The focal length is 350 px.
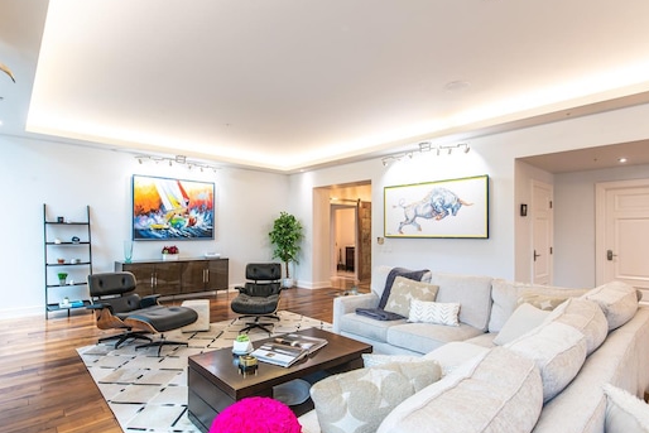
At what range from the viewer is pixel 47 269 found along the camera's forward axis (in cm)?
506

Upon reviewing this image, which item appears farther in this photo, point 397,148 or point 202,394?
point 397,148

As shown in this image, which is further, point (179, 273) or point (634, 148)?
point (179, 273)

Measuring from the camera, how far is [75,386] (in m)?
2.70

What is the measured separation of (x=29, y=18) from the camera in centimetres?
225

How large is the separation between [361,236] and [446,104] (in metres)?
5.68

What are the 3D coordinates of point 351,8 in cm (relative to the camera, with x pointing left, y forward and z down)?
(-18, 262, -148)

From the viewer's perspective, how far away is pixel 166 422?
2233mm

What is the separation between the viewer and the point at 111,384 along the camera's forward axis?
2756 mm

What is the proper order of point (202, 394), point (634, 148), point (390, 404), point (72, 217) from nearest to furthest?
point (390, 404) < point (202, 394) < point (634, 148) < point (72, 217)

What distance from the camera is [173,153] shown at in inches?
242

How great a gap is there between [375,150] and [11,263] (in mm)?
5853

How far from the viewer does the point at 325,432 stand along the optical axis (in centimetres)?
108

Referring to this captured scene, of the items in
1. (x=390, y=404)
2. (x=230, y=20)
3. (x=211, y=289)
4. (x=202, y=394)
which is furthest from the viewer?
(x=211, y=289)

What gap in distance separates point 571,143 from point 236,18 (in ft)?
13.7

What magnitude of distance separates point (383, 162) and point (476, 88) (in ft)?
8.15

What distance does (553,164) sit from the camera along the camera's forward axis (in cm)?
552

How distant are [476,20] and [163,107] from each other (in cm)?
367

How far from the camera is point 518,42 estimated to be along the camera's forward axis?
10.5 ft

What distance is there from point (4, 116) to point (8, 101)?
640 millimetres

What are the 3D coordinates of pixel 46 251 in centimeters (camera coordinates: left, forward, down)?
(423, 507, 54)

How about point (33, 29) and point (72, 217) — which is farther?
point (72, 217)

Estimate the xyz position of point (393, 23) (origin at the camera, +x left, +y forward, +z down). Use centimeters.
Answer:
(-51, 283, -147)
